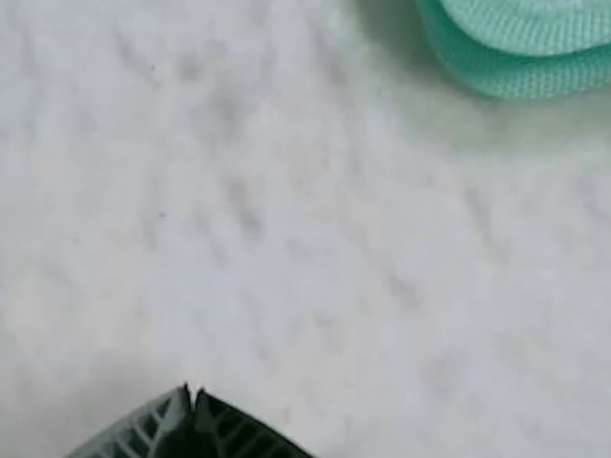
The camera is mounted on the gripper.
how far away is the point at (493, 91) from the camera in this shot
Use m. 0.162 metres
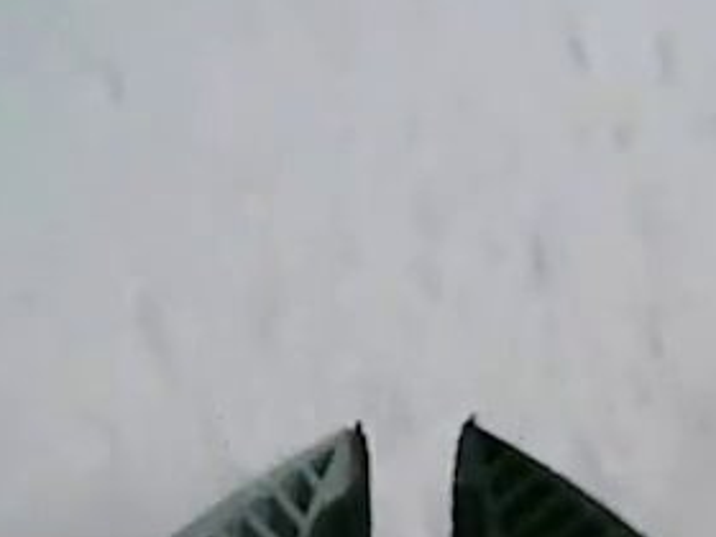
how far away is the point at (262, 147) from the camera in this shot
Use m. 0.254 metres
